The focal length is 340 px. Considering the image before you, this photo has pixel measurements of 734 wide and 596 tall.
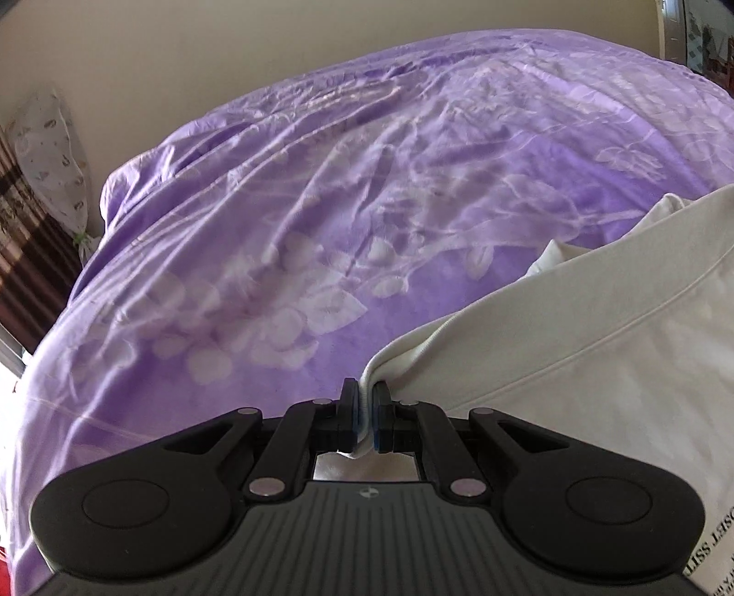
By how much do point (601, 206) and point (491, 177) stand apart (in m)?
0.102

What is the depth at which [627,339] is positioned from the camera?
149mm

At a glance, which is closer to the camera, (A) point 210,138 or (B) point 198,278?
(B) point 198,278

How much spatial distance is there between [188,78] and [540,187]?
61.31 inches

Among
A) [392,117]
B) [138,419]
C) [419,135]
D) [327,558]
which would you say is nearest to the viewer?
[327,558]

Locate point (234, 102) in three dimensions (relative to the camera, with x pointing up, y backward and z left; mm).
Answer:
(488, -666, 321)

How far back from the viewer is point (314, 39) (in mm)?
1169

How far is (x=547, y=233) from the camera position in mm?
221

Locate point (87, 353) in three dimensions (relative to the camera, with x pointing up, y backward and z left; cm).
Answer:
(-3.7, -20.2, 22.4)

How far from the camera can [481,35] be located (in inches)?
26.50

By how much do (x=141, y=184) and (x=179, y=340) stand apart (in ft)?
1.323

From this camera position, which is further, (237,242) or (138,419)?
(237,242)

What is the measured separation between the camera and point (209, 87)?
116.7 centimetres

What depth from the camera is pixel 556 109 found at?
0.342m

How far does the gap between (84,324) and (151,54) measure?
4.925ft

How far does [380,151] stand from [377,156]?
11 millimetres

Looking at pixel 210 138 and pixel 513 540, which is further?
pixel 210 138

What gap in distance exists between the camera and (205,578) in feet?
0.116

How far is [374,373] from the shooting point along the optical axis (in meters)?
0.148

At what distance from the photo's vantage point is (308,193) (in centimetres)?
29.5

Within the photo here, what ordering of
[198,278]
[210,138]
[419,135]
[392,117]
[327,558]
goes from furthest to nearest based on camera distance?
[210,138] → [392,117] → [419,135] → [198,278] → [327,558]

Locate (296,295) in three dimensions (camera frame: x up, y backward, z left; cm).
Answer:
(0.8, -23.5, 5.0)

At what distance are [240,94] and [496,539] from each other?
166.8cm
